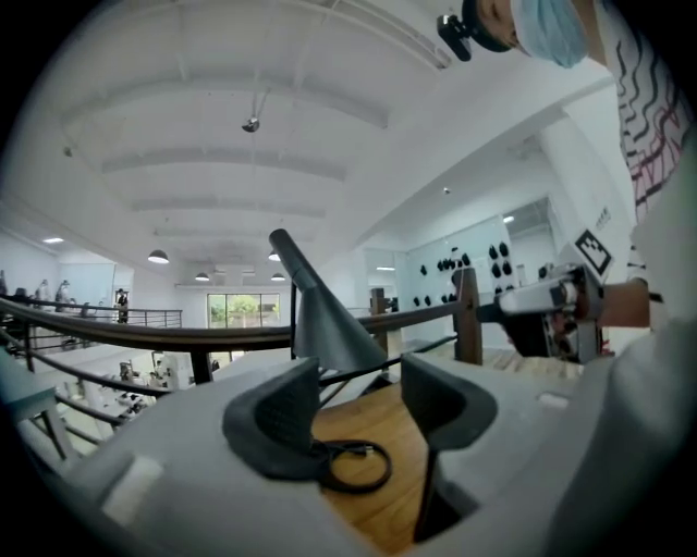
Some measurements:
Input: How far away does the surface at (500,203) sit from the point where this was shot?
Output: about 2589 millimeters
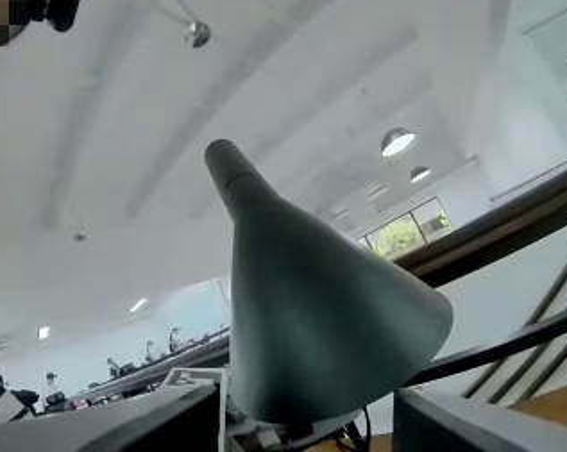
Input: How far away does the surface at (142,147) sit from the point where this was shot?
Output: about 3991 millimeters
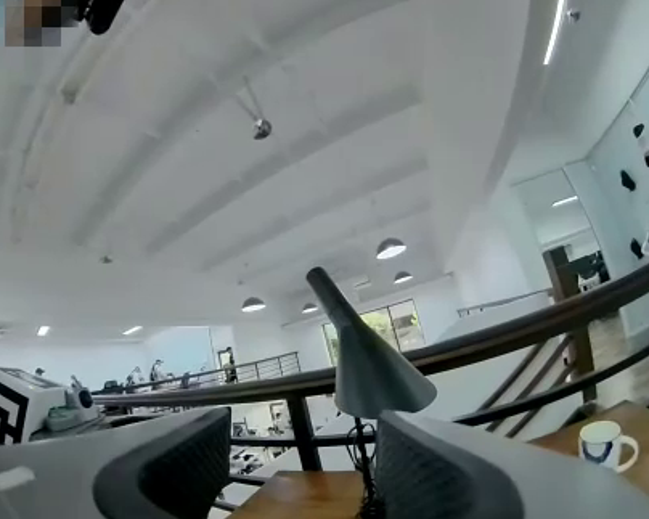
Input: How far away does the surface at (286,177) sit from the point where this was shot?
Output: about 4366 millimeters
